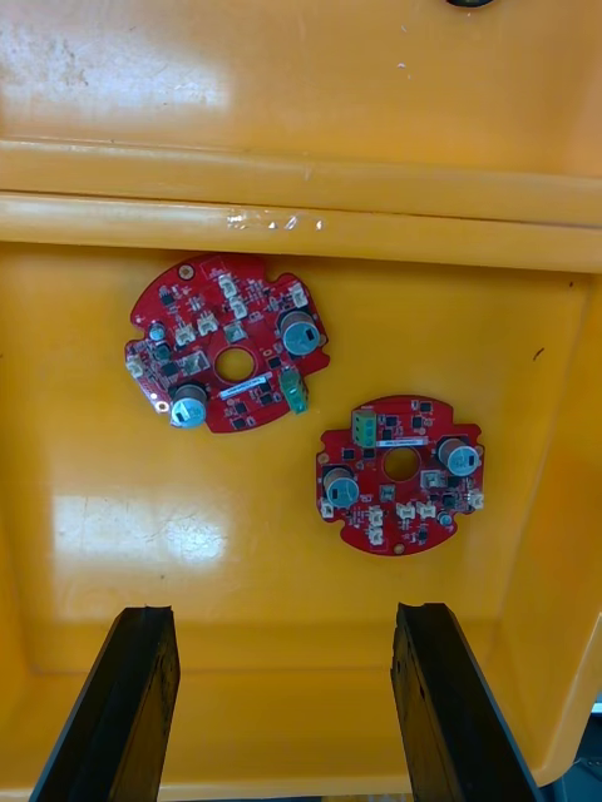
1. To get the yellow bin at (439, 198) out of the picture by the longest sideways route, do I slide it left or right?
Options: right | left
left
2. Which side, left or right, should the arm veer to avoid clipping the circuit board at (445, 469)?
Options: right | left
left
